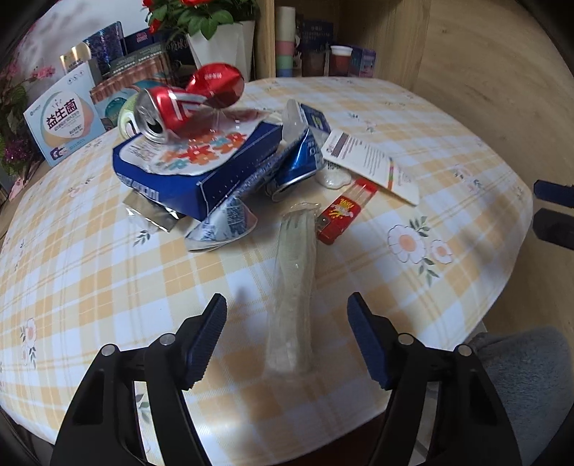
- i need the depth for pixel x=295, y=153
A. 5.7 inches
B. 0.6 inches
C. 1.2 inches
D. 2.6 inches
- A. 5.7 inches
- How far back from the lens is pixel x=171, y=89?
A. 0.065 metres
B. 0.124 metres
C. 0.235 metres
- B. 0.124 metres
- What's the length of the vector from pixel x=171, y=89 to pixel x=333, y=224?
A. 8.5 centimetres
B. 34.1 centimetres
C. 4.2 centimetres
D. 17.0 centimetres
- D. 17.0 centimetres
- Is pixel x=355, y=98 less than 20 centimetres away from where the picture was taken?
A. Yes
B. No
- B. No
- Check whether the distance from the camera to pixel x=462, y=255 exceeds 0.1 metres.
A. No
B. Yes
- B. Yes
